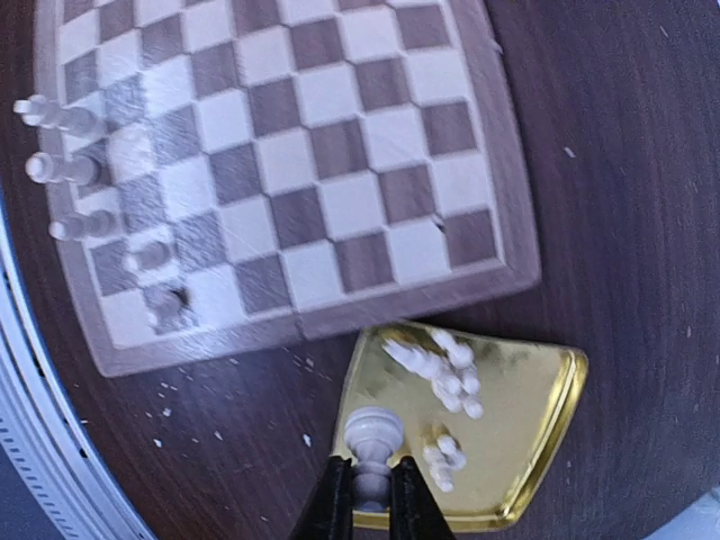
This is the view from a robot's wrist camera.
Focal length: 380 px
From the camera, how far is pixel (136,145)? Roughly 18.1 cm
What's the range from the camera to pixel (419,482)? Roughly 7.6 cm
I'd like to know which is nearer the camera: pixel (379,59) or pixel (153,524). Pixel (379,59)
